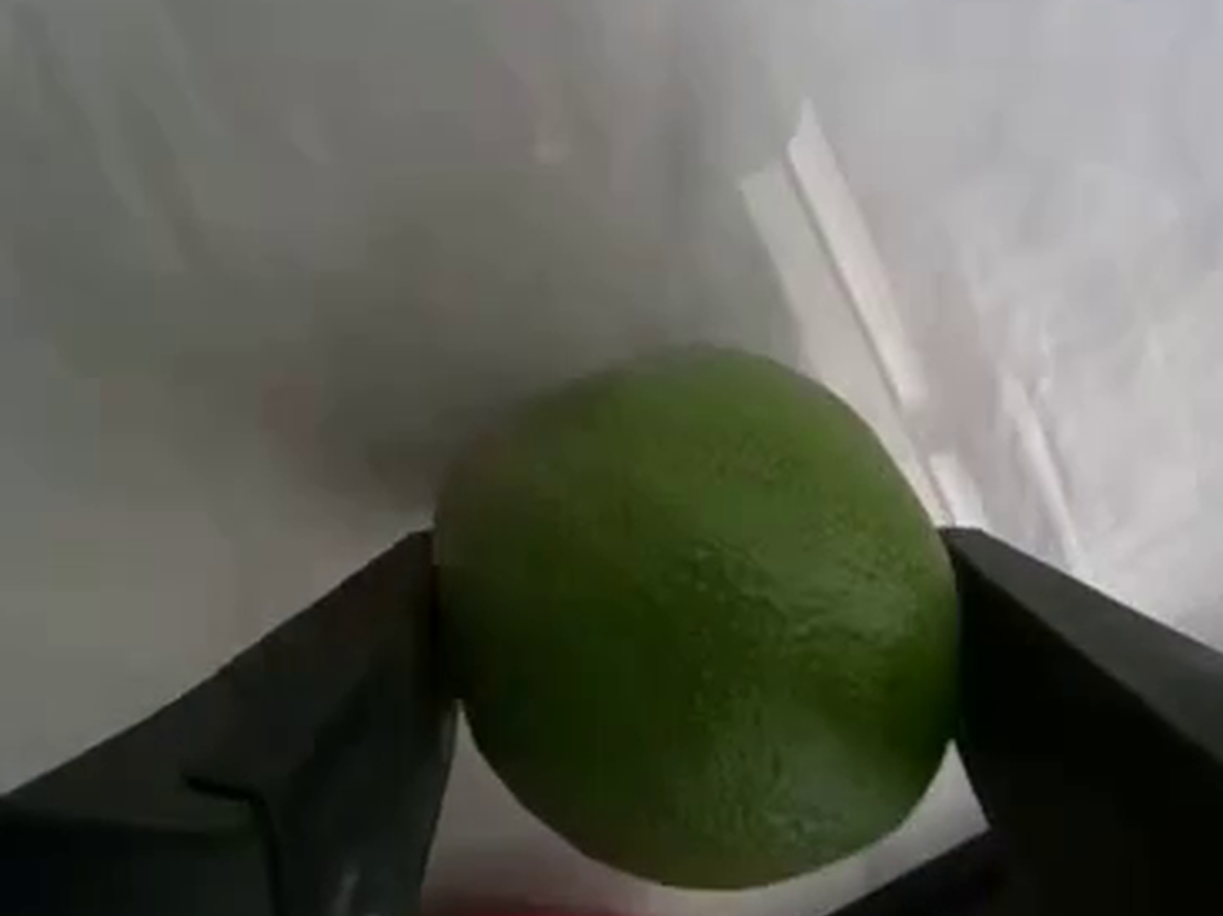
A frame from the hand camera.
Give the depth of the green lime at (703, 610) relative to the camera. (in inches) around 3in
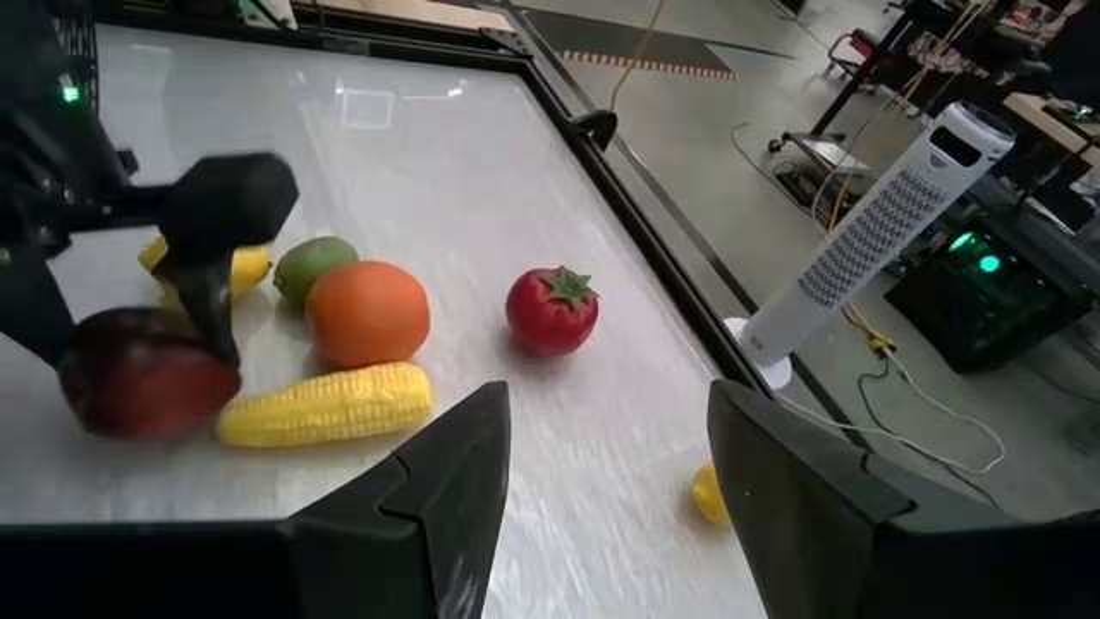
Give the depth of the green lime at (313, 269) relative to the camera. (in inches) around 15in
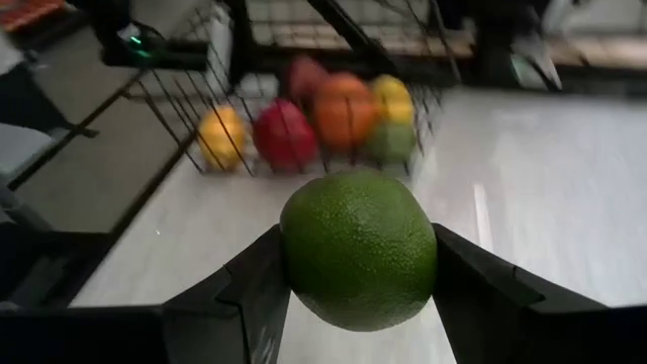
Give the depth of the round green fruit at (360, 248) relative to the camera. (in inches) around 3in
